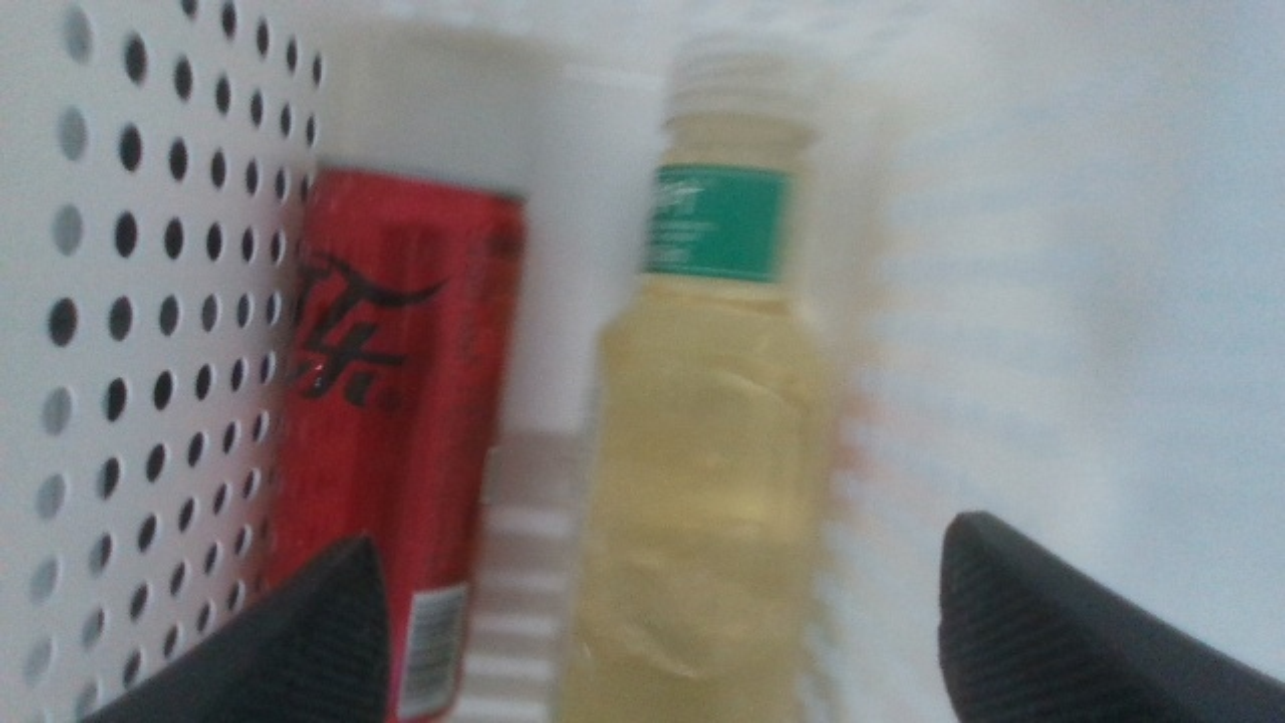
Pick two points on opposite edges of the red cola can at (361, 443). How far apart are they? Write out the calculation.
True size ≈ 5.2 cm
Endpoints: (286, 434), (485, 459)
Size in pixels = √((485 - 286)² + (459 - 434)²) = 201 px
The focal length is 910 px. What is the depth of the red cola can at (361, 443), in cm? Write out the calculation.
Distance from the camera = focal length · true size / size in pixels = 910 · 5.2 / 201 = 23.5 cm
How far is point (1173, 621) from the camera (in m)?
0.29
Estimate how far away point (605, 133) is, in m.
0.26
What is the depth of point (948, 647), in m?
0.12
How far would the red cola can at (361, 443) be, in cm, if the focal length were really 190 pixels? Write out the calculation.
Distance from the camera = focal length · true size / size in pixels = 190 · 5.2 / 201 = 4.9 cm
